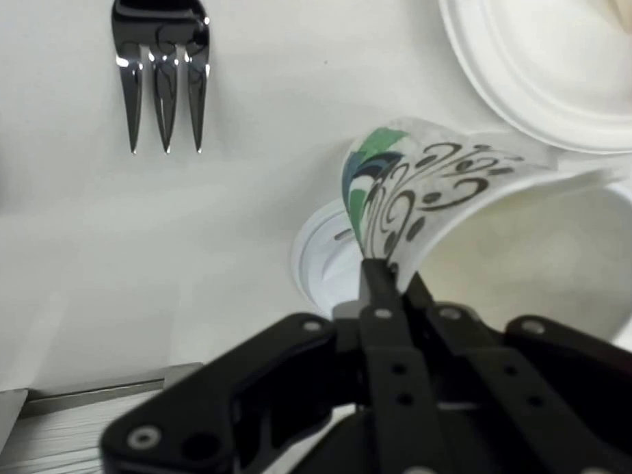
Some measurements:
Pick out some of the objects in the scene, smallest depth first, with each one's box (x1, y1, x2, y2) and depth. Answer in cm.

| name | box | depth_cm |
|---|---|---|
| silver fork | [112, 0, 210, 154] | 21.9 |
| white plastic lid | [291, 200, 363, 318] | 29.5 |

